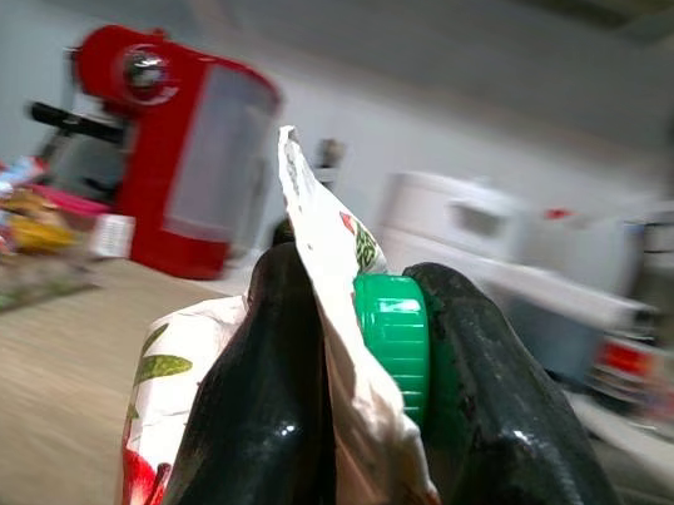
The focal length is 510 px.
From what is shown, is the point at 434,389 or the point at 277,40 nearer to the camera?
the point at 434,389

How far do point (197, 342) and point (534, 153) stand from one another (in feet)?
2.75

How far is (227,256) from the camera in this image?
0.67 meters

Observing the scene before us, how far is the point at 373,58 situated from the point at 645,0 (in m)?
0.43

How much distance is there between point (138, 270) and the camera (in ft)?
1.85

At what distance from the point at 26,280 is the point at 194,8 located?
64.2 centimetres

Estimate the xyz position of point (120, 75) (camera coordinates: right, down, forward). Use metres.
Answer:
(-0.252, -0.206, 0.574)

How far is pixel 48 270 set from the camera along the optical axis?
364mm

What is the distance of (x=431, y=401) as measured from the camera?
0.07 m

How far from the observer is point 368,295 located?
0.253 ft

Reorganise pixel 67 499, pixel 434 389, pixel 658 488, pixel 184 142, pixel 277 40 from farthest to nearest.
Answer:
pixel 277 40 > pixel 184 142 > pixel 658 488 > pixel 67 499 > pixel 434 389

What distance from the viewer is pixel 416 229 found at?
1.933 feet

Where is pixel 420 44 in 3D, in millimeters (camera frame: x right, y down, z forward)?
(137, -343, 825)

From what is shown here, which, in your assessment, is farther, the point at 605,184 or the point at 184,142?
the point at 605,184

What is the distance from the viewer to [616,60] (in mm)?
846

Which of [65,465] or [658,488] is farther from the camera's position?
[658,488]

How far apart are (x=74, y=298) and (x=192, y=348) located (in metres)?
0.33

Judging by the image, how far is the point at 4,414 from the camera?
24.3 cm

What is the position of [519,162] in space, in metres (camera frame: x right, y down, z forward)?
(0.301, -0.150, 0.840)

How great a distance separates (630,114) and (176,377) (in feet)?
3.12

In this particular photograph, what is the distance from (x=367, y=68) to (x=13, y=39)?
1.952 ft

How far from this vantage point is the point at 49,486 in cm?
24.1

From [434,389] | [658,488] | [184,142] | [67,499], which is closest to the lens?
[434,389]
